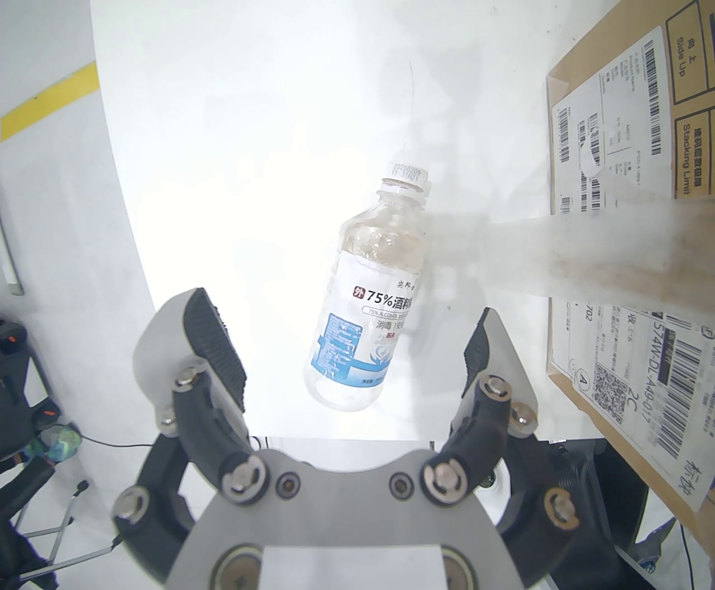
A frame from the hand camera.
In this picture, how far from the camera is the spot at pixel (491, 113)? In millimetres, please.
186 mm

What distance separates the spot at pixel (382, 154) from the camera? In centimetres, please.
20.6 cm

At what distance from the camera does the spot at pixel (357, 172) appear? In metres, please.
0.212 m

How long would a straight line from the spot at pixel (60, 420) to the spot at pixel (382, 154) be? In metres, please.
2.091 m

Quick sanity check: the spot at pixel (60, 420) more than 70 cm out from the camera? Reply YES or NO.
YES

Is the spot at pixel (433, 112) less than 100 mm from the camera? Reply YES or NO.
NO

